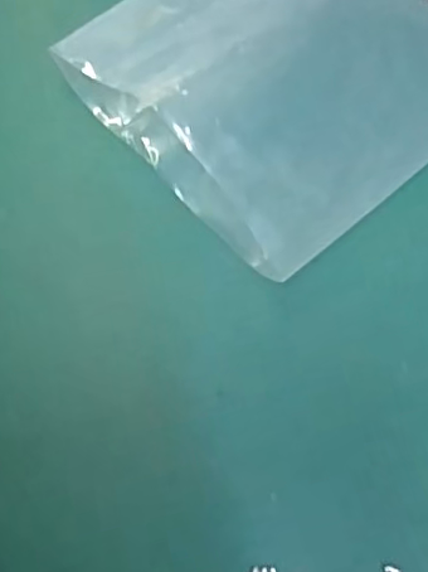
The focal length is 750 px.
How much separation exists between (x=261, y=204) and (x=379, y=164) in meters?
0.05

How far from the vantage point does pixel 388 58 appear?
30.1 cm

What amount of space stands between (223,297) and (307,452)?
0.201 ft

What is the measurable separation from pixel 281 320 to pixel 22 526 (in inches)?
4.34

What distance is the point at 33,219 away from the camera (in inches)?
11.50

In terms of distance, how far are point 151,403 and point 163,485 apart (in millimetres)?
27

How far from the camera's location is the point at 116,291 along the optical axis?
281mm

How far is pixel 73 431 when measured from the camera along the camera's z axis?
264 mm

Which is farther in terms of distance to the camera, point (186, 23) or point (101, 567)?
point (186, 23)

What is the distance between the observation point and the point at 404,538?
251mm

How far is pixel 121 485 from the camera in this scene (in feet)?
0.85

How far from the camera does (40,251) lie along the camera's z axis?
0.942ft

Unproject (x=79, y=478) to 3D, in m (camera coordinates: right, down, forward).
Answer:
(-0.045, 0.063, 0.259)

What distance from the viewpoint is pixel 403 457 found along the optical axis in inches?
10.27

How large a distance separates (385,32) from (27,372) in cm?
19.8

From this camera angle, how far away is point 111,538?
0.832 ft

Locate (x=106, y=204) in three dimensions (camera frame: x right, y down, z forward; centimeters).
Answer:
(-4.2, -3.2, 29.3)

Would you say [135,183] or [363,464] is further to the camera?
[135,183]

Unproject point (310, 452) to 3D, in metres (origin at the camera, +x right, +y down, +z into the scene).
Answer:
(0.032, 0.055, 0.261)

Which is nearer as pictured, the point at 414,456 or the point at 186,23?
the point at 414,456
